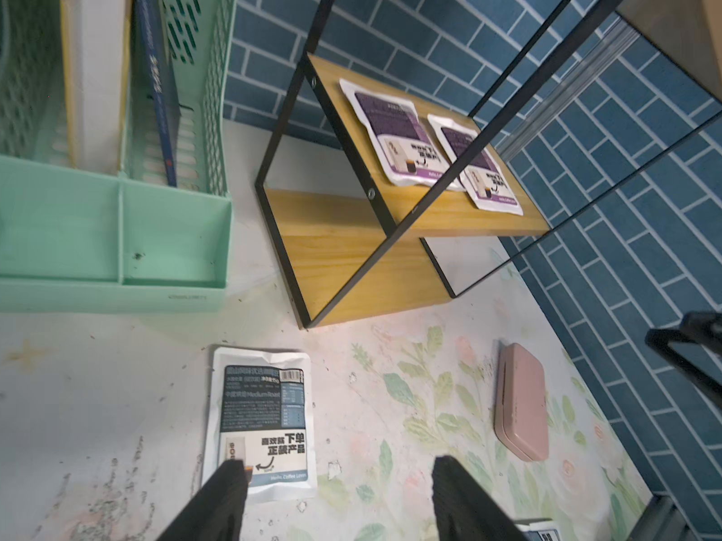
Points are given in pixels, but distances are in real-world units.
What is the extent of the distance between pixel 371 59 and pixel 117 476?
57.4 cm

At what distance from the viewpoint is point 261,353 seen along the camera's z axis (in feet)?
0.98

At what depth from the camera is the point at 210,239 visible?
0.30 metres

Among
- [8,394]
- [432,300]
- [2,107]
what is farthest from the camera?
[432,300]

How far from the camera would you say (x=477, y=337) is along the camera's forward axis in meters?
0.51

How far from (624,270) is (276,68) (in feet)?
2.34

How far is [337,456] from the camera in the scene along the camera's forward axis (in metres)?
0.29

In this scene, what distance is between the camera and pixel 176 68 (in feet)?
1.30

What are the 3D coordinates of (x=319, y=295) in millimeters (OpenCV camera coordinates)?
(-52, 30, 366)

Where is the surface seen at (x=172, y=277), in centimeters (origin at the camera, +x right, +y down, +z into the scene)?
(-19.0, 0.7, 29.1)

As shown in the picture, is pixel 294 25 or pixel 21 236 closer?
pixel 21 236

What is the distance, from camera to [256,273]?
0.35 metres

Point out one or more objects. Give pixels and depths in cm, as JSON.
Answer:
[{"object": "grey-blue coffee pouch", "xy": [261, 412], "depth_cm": 25.9}]

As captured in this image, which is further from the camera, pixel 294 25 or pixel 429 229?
pixel 294 25

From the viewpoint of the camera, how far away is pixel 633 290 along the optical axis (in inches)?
24.39

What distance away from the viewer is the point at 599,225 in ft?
2.17

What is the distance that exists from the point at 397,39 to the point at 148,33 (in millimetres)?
379

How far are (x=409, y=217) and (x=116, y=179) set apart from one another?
220 millimetres
